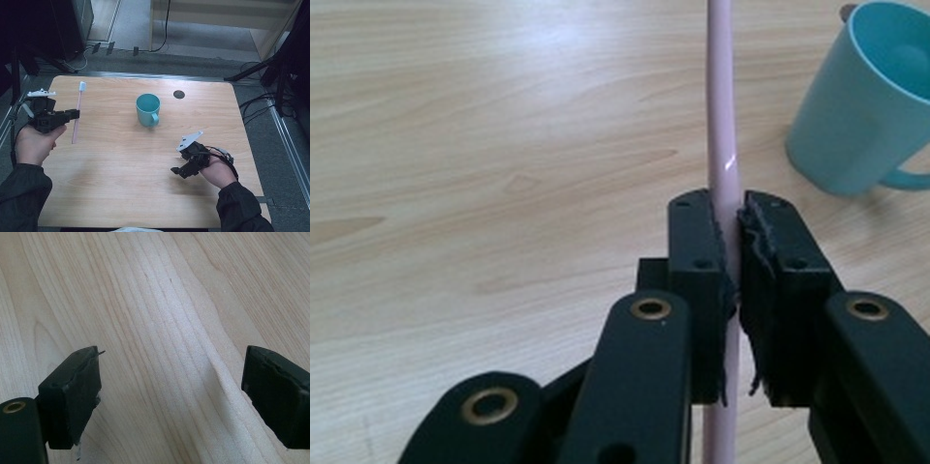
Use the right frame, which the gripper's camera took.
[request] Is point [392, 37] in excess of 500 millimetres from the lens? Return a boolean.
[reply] False
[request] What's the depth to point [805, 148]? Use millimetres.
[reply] That's 315 millimetres.
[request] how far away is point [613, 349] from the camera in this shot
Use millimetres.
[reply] Roughly 66 millimetres.
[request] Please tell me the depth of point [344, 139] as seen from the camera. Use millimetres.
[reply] 290 millimetres.
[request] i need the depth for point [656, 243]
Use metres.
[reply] Its depth is about 0.288 metres.
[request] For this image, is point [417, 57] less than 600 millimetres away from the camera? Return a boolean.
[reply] True
